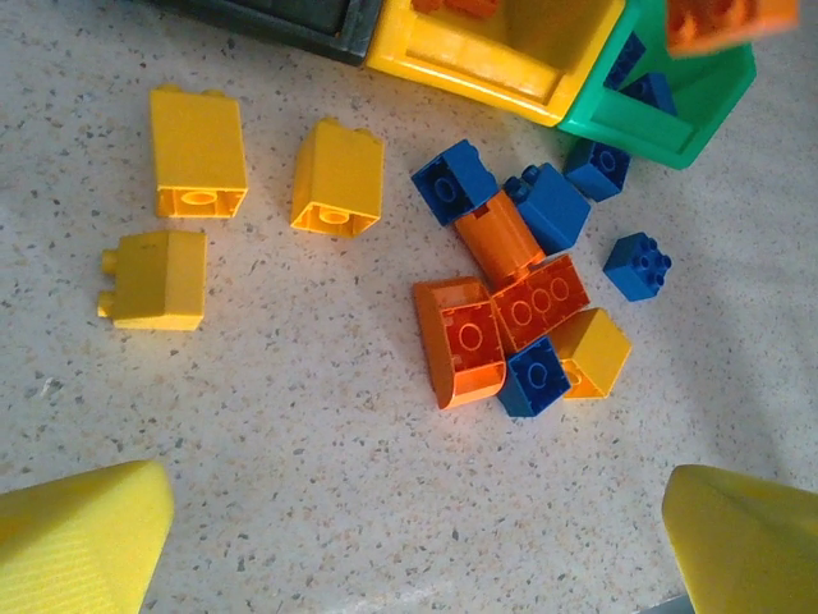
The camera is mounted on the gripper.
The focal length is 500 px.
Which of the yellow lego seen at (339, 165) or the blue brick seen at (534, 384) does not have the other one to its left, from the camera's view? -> the yellow lego
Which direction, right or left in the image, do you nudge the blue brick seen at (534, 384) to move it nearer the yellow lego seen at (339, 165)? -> left
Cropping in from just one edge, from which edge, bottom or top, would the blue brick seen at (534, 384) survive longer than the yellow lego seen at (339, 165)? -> top
